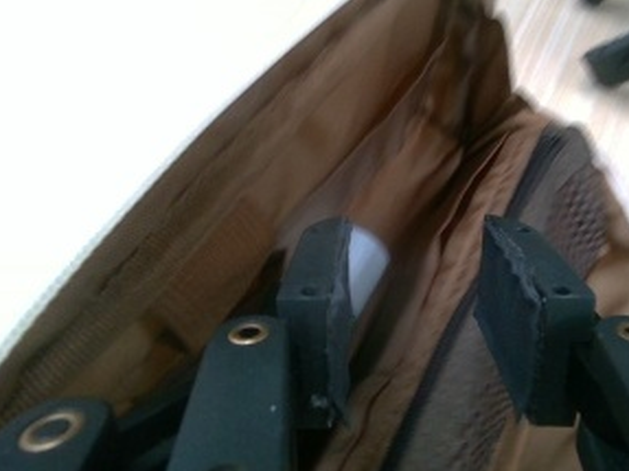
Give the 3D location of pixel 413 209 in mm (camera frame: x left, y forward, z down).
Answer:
(-40, 189, -11)

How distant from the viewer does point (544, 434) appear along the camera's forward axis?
0.448 feet

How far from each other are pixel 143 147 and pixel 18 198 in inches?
2.20

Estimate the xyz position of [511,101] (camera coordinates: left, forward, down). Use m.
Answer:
(-0.081, 0.186, -0.055)

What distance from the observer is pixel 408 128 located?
195 mm

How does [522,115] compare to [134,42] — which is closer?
[522,115]

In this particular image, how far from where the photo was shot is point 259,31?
11.14 inches

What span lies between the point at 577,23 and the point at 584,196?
17.8 cm

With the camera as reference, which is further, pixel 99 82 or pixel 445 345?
pixel 99 82

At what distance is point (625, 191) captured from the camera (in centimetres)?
20.3

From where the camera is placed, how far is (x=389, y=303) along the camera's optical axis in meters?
0.17

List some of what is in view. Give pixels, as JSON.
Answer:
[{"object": "mesh pocket", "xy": [566, 196]}]

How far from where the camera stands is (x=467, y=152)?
0.641 feet

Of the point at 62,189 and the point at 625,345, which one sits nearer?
the point at 625,345

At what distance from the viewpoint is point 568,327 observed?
0.07 meters

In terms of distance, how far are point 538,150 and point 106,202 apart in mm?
181

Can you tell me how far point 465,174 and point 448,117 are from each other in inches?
1.09

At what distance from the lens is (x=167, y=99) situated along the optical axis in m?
0.25
